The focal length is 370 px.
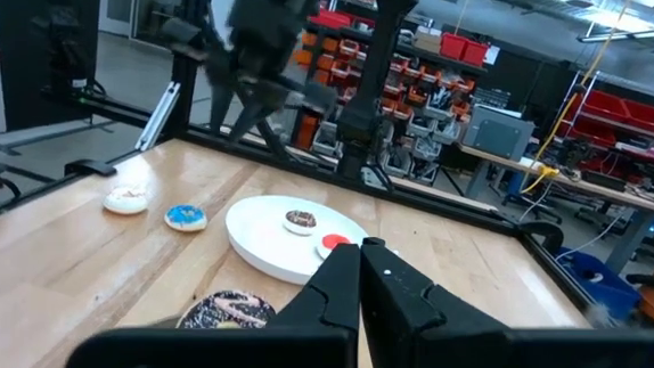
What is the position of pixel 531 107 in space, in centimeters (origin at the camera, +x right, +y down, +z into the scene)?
(199.5, -74.4, 361.1)

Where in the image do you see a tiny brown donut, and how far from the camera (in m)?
(301, 220), 0.505 m

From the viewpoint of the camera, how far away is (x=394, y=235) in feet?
1.912

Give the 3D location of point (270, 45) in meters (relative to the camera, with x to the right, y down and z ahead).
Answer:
(-0.053, -0.130, 0.346)

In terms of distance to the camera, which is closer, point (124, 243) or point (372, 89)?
point (124, 243)

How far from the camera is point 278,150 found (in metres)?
0.723

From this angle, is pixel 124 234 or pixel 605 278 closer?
pixel 124 234

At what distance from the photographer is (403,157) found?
228.0cm

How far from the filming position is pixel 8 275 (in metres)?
0.300

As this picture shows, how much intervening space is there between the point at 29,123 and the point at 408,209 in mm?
2651

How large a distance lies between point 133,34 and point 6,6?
267.2cm

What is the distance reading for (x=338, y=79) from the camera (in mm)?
2381

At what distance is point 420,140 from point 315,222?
1.795 m

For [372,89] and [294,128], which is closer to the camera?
[372,89]

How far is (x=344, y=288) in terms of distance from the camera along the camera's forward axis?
0.239ft

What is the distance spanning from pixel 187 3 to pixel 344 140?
36.7 centimetres

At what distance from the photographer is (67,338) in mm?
263

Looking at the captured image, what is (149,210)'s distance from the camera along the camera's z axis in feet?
1.483
